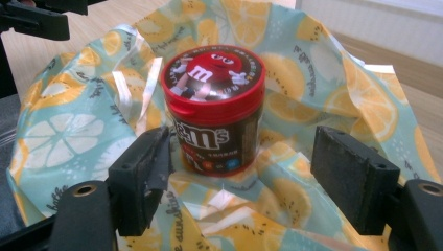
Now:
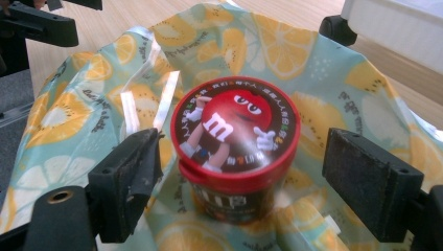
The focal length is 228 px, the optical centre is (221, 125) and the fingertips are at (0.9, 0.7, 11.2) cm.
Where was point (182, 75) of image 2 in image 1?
[164, 61]
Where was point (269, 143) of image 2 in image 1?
[241, 80]
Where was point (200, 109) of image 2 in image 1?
[184, 65]
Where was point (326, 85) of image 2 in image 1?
[282, 41]
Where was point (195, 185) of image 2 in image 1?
[184, 128]
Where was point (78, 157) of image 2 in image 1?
[80, 114]
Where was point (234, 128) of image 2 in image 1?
[213, 73]
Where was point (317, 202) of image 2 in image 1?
[289, 143]
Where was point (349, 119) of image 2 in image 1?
[304, 68]
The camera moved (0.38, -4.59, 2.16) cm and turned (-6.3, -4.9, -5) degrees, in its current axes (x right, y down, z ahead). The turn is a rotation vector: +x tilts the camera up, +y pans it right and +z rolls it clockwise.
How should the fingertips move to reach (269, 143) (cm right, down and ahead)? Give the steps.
In image 1: (241, 80)
Lens distortion: small
With the camera's turn undone = (241, 80) rotated by (6.3, 4.9, 5) degrees = (267, 55)
Shift in y = 55 − 143 = -88 px
Pixels from centre = 55 − 125 = -70 px
Depth = (focal length × move down − pixels from centre × move ahead) / shift = (228 × (-4.59) − (-70) × 2.16) / (-88) = (-1046.52 − (-151.2)) / (-88) = -895.32 / (-88) = 10.2 cm
Right of the camera = (x − centre x) × depth / focal length = (269 − 221) × 10.2 / 228 = 2.1 cm
Down from the camera = (y − centre y) × depth / focal length = (143 − 125) × 10.2 / 228 = 0.8 cm
Offset = (right, down, depth) − fingertips = (2.1, 0.8, 10.2) − (0.9, 0.7, 11.2) = (1.2, 0.1, -1.0) cm
Between the fingers? yes
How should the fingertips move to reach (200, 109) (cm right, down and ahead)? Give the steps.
In image 1: (184, 65)
Lens distortion: small
With the camera's turn undone = (184, 65) rotated by (6.3, 4.9, 5) degrees = (209, 36)
Shift in y = 36 − 109 = -73 px
Pixels from centre = 36 − 125 = -89 px
Depth = (focal length × move down − pixels from centre × move ahead) / shift = (228 × (-4.59) − (-89) × 2.16) / (-73) = (-1046.52 − (-192.24)) / (-73) = -854.28 / (-73) = 11.7 cm
Right of the camera = (x − centre x) × depth / focal length = (200 − 221) × 11.7 / 228 = -1.1 cm
Down from the camera = (y − centre y) × depth / focal length = (109 − 125) × 11.7 / 228 = -0.8 cm
Offset = (right, down, depth) − fingertips = (-1.1, -0.8, 11.7) − (0.9, 0.7, 11.2) = (-2.0, -1.5, 0.5) cm
Between the fingers? maybe
